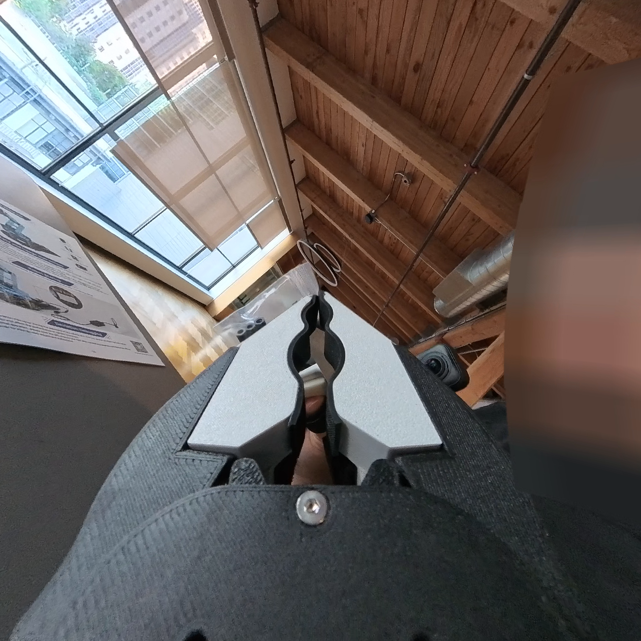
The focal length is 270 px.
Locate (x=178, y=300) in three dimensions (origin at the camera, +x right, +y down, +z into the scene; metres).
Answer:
(-2.597, -0.357, 4.917)

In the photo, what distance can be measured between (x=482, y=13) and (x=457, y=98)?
51.0cm

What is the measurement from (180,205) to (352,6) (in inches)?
119.51

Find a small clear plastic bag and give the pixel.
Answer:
[304,277]

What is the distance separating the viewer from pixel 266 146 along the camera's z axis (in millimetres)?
4121

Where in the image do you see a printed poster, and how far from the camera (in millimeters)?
(52, 284), 304 millimeters

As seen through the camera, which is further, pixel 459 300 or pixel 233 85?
pixel 233 85

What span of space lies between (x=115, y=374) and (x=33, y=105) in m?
3.867

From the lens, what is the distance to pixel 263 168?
14.910ft

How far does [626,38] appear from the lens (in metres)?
1.179

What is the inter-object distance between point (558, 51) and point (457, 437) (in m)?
2.566

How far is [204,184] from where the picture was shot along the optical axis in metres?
3.995

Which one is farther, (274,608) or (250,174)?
(250,174)

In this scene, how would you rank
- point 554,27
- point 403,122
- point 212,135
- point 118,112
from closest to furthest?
point 554,27 < point 403,122 < point 118,112 < point 212,135

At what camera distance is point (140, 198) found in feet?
12.238

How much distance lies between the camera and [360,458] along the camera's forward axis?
0.232 ft

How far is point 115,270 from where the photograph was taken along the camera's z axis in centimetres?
354.8

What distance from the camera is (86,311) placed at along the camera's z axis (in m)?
0.319

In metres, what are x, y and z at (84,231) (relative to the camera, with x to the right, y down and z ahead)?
(-2.833, -1.065, 3.231)
